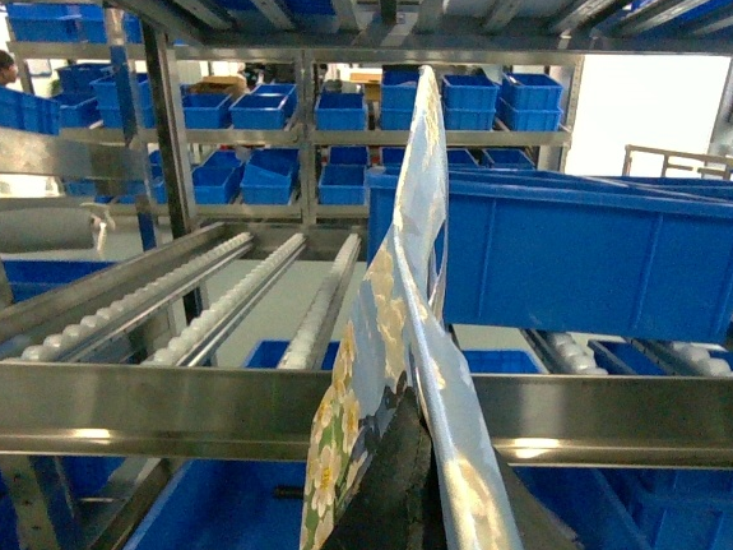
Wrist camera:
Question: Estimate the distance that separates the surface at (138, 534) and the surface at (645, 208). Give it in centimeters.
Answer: 86.9cm

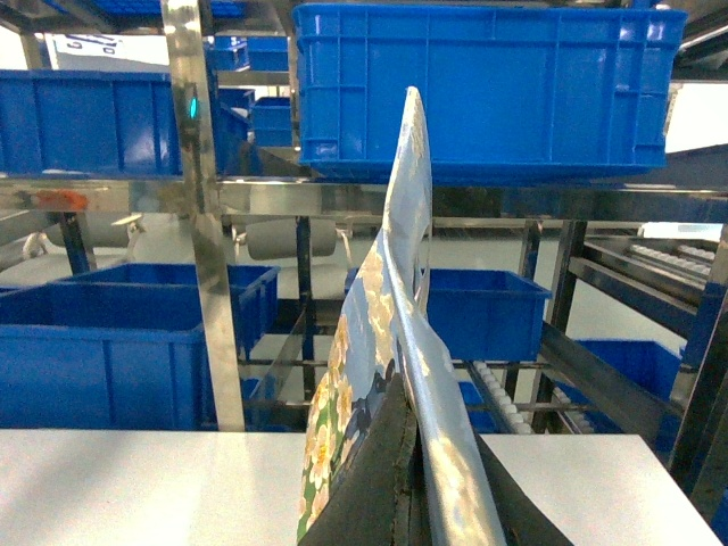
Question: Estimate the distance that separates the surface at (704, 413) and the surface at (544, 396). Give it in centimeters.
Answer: 76.7cm

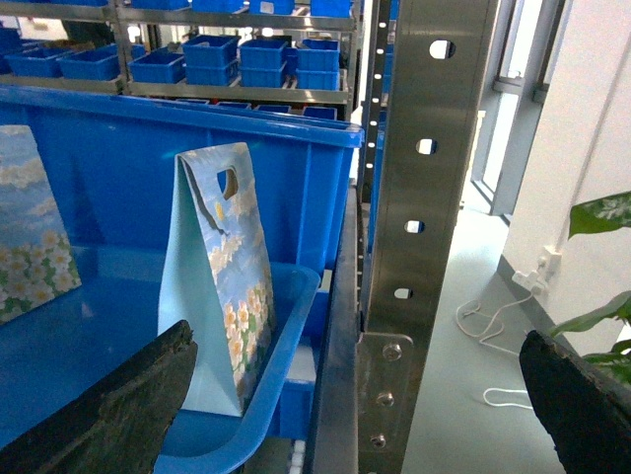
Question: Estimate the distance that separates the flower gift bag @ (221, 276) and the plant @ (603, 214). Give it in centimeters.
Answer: 86.6cm

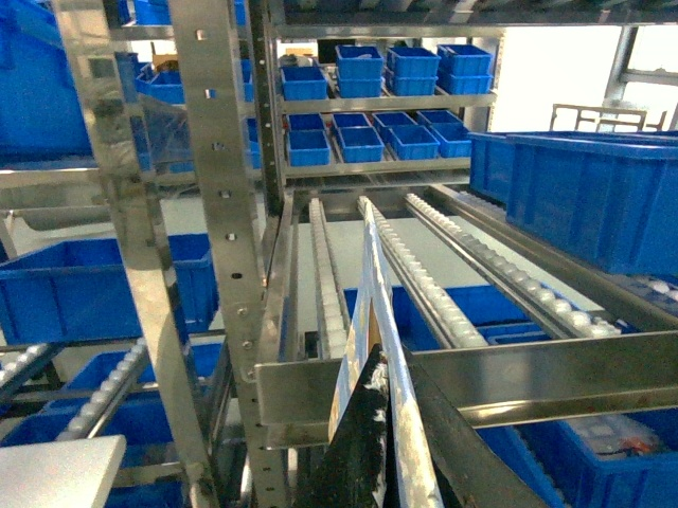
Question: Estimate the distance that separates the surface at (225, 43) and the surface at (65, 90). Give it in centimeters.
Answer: 26.2cm

